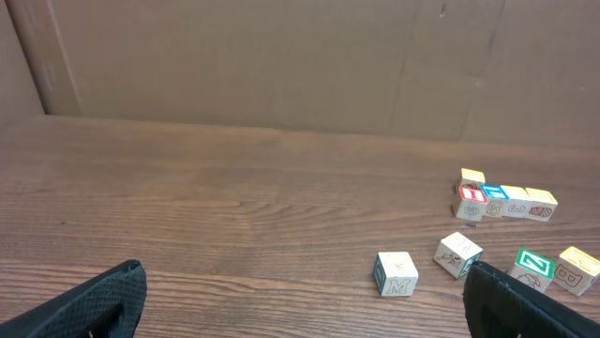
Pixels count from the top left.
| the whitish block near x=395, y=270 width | 42 mm |
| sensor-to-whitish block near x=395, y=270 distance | 277 mm |
